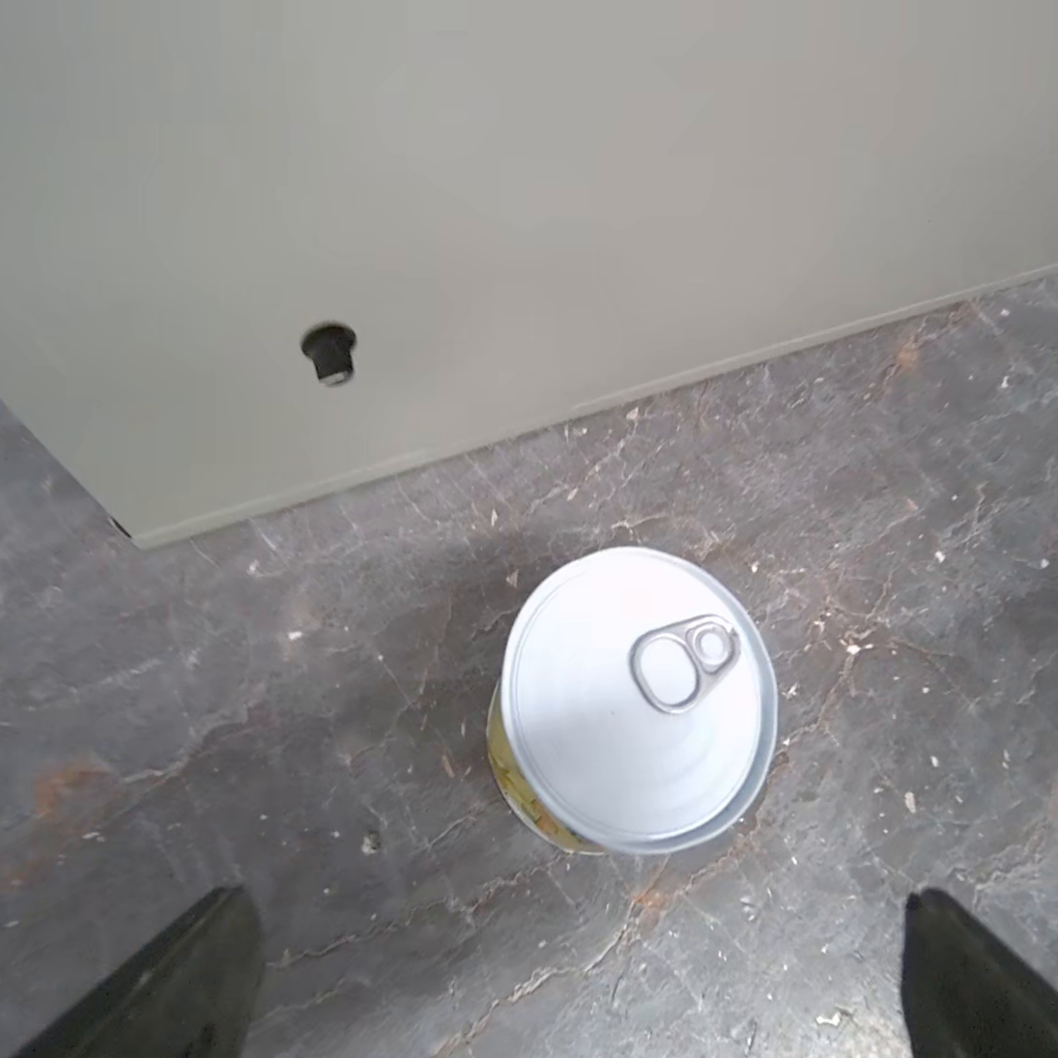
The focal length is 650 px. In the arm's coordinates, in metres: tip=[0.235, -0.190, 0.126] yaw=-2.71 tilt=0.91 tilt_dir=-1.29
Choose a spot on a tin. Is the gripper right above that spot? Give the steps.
Tin: pixel (634, 706)
Where the gripper would land: (493, 905)
Offset right in the image: about 0.029 m
Offset up in the image: about 0.045 m
Image right, in the arm's axes = (cos(yaw), sin(yaw)) = (cos(-2.71), sin(-2.71)) = (-0.908, -0.418)
Image up, in the arm's axes = (-sin(yaw), cos(yaw)) = (0.418, -0.908)
Move = offset right * image right + offset up * image up = 0.029 * (-0.908, -0.418) + 0.045 * (0.418, -0.908) = (-0.008, -0.053) m
New position = tip + move = (0.235, -0.190) + (-0.008, -0.053) = (0.227, -0.243) m
Length of the move = sqrt((-0.008)^2 + (-0.053)^2) = 0.054 m
Lined up (within 0.02 m)? 0.054 >= 0.02, so no
